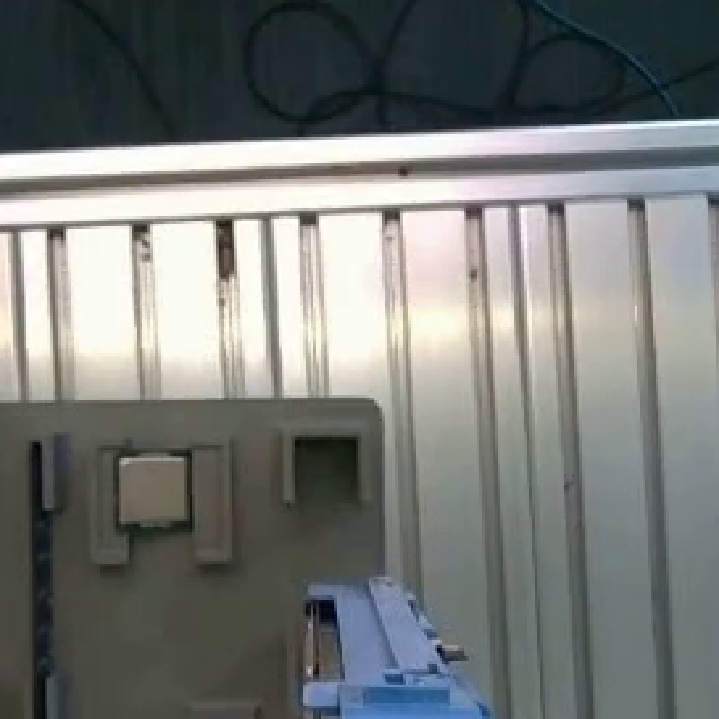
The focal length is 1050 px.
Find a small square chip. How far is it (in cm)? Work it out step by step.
Position in the image: (148, 485)
Endpoints: (154, 454), (154, 528)
Apparent size = 528 − 454 = 74 px
Actual size ≈ 3.3 cm
Distance = focal length × actual size ÷ apparent size = 1050 × 3.3 ÷ 74 = 46.8 cm
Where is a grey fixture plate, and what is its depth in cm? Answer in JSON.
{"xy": [254, 670], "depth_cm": 48.8}
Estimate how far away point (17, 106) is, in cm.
132.2
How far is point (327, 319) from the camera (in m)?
0.500
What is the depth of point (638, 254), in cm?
51.0
